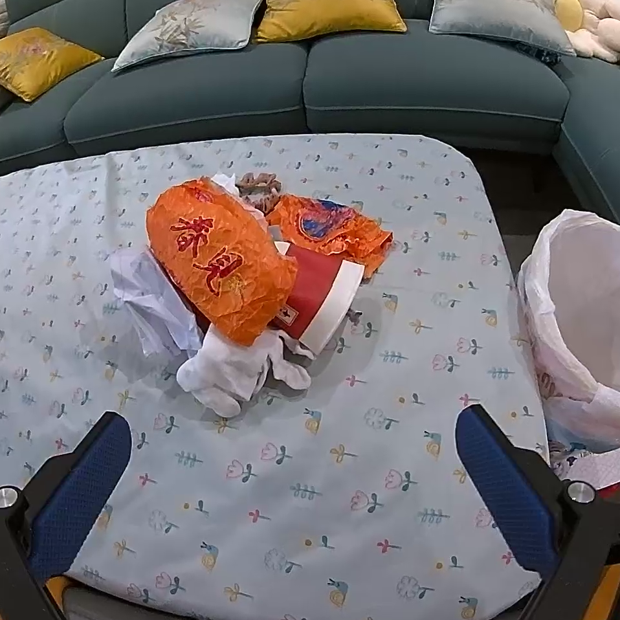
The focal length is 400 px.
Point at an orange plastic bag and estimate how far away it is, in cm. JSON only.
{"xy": [218, 255], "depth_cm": 29.9}
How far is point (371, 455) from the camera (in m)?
0.284
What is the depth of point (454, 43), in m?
0.848
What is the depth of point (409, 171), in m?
0.486
